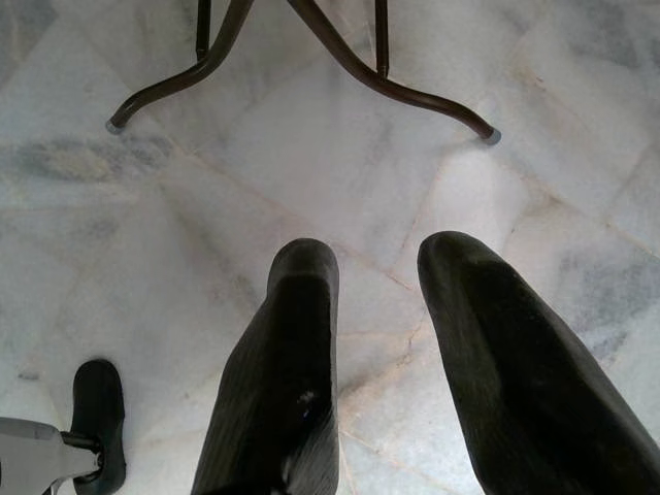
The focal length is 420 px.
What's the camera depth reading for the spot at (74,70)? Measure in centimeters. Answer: 70.2
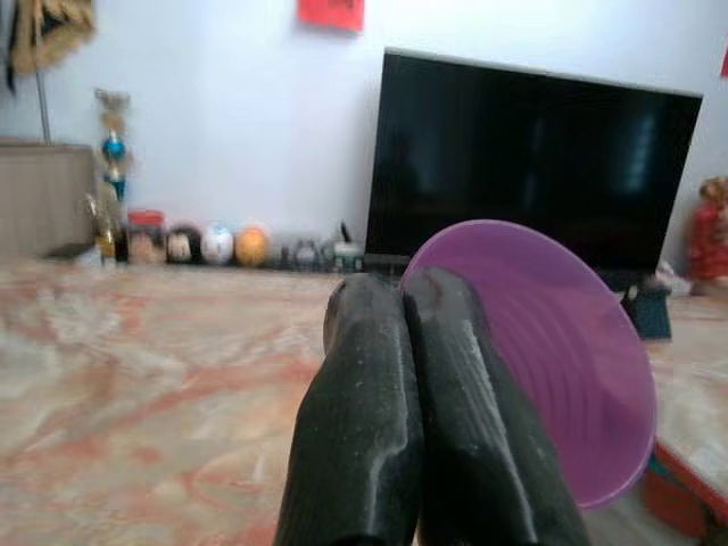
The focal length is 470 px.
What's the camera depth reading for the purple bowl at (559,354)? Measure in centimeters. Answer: 14.0
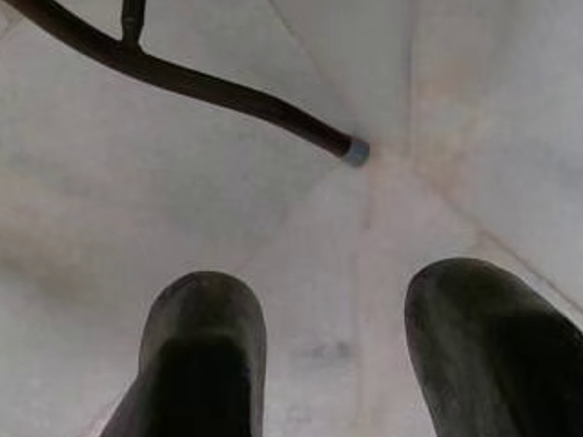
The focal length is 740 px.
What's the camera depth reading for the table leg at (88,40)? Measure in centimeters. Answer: 52.2
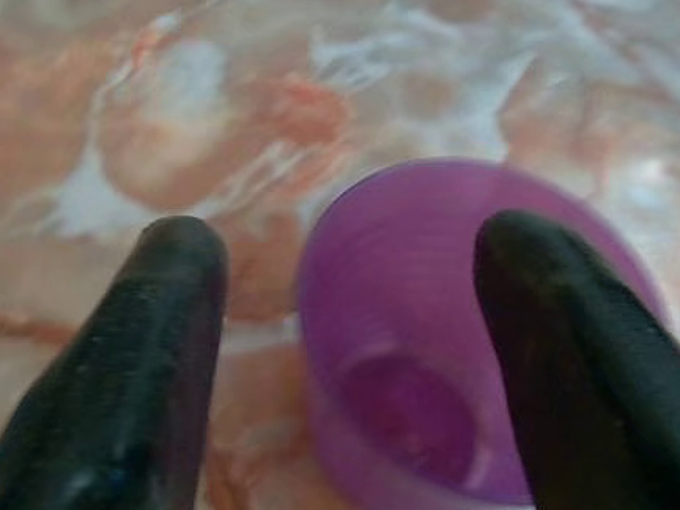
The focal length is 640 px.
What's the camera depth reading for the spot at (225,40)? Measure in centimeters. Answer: 28.4
